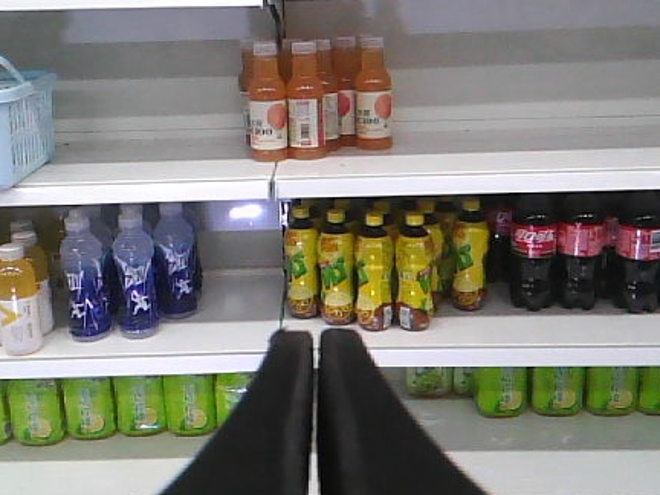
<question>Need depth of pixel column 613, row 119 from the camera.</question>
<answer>roughly 125 centimetres</answer>
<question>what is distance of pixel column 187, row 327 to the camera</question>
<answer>roughly 135 centimetres</answer>
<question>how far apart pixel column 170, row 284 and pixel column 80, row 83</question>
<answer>roughly 44 centimetres</answer>
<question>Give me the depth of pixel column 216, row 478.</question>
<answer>roughly 8 centimetres</answer>
